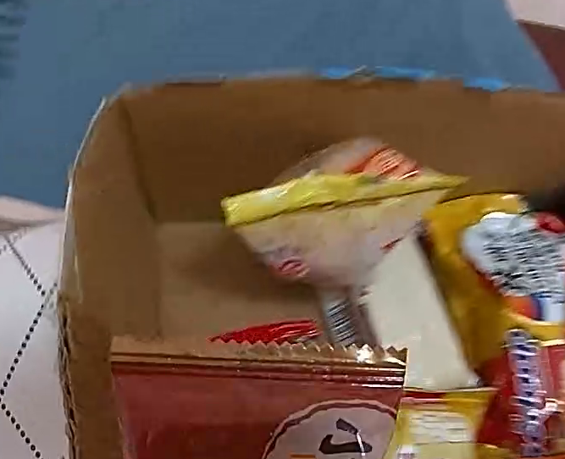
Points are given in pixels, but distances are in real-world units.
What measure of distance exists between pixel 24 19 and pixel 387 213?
3.410 feet

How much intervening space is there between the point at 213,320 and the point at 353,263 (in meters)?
0.09

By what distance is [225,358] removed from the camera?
4.28 inches

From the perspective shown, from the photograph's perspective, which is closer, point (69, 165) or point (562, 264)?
point (562, 264)

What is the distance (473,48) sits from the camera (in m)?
0.93

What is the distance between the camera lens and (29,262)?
286mm

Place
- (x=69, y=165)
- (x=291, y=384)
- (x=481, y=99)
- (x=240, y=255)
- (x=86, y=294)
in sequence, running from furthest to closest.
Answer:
(x=69, y=165)
(x=240, y=255)
(x=481, y=99)
(x=86, y=294)
(x=291, y=384)

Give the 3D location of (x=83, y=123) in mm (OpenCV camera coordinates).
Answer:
(-323, -190, 816)

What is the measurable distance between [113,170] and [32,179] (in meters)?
0.64

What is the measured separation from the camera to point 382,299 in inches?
9.74

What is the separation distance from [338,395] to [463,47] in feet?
3.20

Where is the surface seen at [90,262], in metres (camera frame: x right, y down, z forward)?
(-0.069, 0.010, 0.180)

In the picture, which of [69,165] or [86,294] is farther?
[69,165]

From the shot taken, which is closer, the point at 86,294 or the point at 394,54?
the point at 86,294

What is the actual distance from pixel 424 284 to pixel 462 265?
27 mm

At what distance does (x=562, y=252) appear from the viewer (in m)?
0.27

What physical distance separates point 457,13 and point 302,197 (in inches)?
38.46

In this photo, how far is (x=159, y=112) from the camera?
0.21 m

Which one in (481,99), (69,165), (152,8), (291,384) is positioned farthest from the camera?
(152,8)

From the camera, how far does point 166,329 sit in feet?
0.86

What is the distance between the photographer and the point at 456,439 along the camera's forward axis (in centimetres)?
20.6

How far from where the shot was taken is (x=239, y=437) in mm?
104

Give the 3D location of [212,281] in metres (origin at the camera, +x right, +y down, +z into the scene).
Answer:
(-0.038, 0.028, 0.277)
